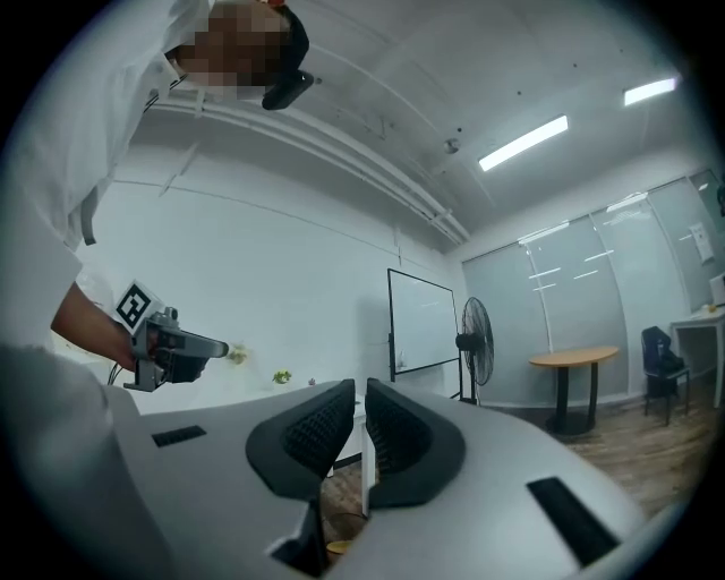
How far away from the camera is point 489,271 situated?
2446 mm

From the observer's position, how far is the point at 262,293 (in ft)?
3.713

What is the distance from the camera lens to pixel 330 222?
1.672 meters

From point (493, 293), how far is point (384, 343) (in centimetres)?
204.0

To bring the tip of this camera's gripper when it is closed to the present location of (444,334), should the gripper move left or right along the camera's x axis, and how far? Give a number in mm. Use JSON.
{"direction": "right", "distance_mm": 969}

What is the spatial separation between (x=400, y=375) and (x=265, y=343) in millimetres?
1367

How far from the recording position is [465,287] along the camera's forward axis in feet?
8.993

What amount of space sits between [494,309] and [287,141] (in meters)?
3.397

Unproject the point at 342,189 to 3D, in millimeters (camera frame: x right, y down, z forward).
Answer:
(-245, -1285, 1935)

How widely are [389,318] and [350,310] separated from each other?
491 millimetres

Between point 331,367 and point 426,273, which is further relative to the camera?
point 426,273

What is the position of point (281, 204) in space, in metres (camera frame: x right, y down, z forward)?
(-0.743, -0.815, 1.388)

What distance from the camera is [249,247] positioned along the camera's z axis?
3.754 feet

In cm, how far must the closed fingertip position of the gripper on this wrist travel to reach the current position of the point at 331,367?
134.1

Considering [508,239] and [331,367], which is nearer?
[331,367]

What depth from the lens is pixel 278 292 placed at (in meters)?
1.205

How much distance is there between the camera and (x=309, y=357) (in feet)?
4.021

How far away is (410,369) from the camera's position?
4.552 ft

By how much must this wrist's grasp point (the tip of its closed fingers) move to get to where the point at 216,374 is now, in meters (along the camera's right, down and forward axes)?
(-0.904, 0.458, 0.715)

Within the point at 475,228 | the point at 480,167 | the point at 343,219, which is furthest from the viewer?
the point at 475,228

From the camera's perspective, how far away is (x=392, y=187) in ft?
5.898

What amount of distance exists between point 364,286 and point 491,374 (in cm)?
146.4

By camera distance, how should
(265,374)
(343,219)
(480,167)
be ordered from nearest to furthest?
(265,374), (343,219), (480,167)

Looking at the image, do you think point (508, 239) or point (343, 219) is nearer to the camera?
point (343, 219)

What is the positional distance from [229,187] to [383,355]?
2113 millimetres

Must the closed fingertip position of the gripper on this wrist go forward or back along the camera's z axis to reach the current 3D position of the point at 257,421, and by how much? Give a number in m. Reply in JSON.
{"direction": "back", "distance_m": 0.051}

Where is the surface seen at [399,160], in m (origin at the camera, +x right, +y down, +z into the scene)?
(0.515, -1.851, 2.011)
